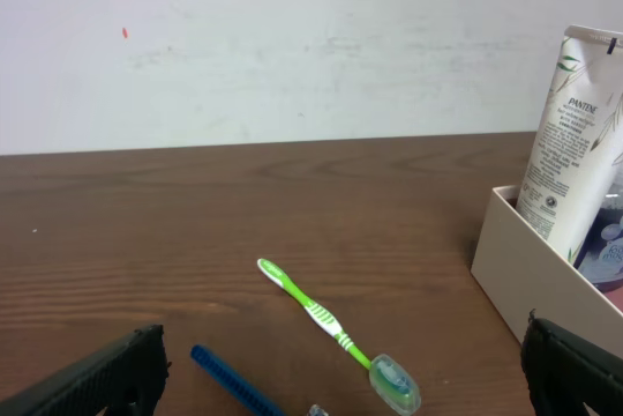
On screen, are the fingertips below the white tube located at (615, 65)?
Yes.

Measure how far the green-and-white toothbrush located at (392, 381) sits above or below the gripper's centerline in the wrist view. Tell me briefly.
0.130 m down in the tool frame.

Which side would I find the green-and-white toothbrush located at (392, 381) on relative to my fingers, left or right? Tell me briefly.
Right!

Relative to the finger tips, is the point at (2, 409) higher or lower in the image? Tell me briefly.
In the image, the point at (2, 409) appears lower than the finger tips.

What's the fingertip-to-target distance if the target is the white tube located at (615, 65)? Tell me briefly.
0.223 m, roughly.

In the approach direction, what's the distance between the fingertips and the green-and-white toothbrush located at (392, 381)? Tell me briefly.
The green-and-white toothbrush located at (392, 381) is 0.093 m ahead.

